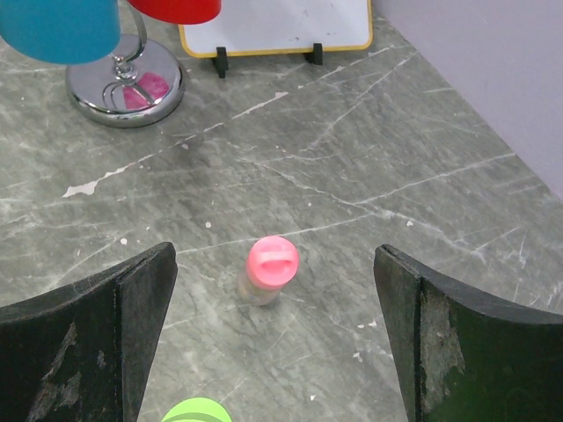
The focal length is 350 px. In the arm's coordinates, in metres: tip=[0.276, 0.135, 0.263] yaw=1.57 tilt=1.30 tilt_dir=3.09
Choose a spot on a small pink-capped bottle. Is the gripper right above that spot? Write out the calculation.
Small pink-capped bottle: pixel (271, 268)
Going straight down, the gripper lands at: (240, 315)
Error right in the image ~ 0.014 m
Error up in the image ~ 0.022 m
Image right, in the arm's axes = (cos(yaw), sin(yaw)) = (cos(1.57), sin(1.57)) = (0.001, 1.000)
Image up, in the arm's axes = (-sin(yaw), cos(yaw)) = (-1.000, 0.001)
Move = error right * image right + error up * image up = 0.014 * (0.001, 1.000) + 0.022 * (-1.000, 0.001) = (-0.022, 0.014) m
Target = tip + move = (0.276, 0.135) + (-0.022, 0.014) = (0.254, 0.149) m
Length of the move = sqrt((-0.022)**2 + 0.014**2) = 0.026 m
Lined up (within 0.02 m)? 0.026 >= 0.02, so no
